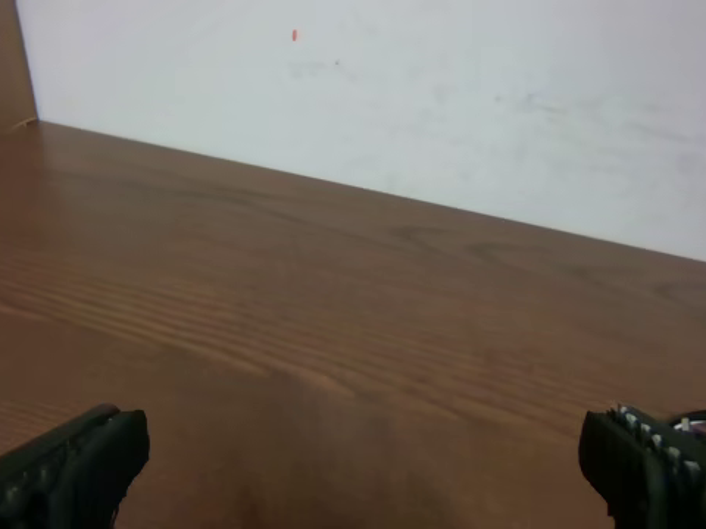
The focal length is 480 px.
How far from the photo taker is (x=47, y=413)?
27.8cm

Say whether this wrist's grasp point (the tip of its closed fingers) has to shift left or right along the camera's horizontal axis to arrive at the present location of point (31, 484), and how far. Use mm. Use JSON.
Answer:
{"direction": "left", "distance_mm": 49}

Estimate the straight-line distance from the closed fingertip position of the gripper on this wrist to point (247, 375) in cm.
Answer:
24.5

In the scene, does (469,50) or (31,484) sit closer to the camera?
(31,484)

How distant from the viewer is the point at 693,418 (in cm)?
33.2

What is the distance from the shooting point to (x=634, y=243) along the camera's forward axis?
592 mm

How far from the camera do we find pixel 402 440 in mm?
297

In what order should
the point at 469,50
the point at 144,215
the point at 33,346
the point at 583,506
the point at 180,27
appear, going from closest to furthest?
1. the point at 583,506
2. the point at 33,346
3. the point at 144,215
4. the point at 469,50
5. the point at 180,27

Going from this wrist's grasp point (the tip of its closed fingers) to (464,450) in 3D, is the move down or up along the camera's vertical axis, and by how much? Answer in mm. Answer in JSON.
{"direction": "down", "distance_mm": 83}

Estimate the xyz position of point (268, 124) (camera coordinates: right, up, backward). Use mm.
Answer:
(-106, 177, -607)

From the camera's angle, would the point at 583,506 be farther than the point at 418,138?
No

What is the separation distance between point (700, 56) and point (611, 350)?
33.1 cm

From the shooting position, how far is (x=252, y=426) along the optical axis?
0.290 m

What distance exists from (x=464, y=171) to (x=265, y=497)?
0.450 m

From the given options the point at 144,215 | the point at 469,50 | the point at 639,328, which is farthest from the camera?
the point at 469,50

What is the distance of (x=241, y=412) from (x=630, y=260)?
48.6 cm

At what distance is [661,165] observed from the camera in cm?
54.0

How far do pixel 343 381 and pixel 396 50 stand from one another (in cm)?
38.5

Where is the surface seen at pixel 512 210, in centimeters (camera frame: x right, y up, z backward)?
(20.3, 6.8, -60.2)

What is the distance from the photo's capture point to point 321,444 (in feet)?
0.939

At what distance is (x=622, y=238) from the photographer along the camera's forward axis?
1.943ft

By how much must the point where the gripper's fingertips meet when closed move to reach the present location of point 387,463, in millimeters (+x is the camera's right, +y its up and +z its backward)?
(19, -84, -186)

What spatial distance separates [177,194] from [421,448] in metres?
0.389

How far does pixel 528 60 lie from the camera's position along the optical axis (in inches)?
20.25

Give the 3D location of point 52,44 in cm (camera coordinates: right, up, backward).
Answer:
(-38.0, 27.8, -61.0)

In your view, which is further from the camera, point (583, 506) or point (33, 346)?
point (33, 346)

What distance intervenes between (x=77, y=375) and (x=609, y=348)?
408 millimetres
